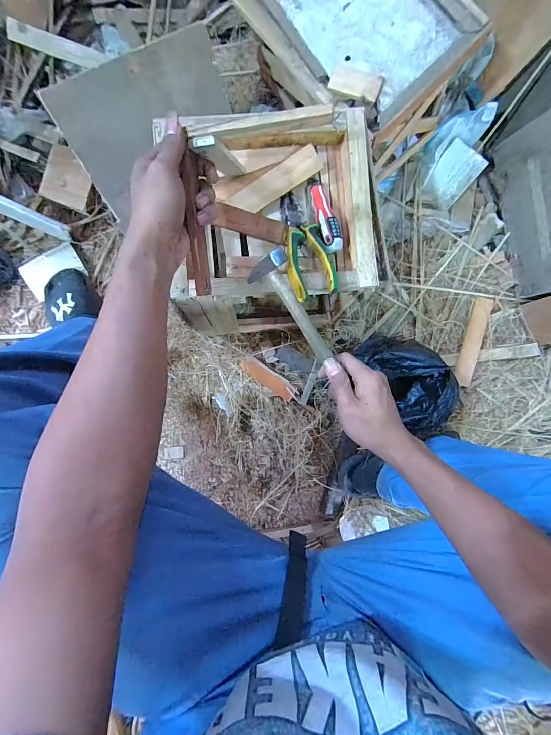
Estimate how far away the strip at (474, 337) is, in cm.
71.5
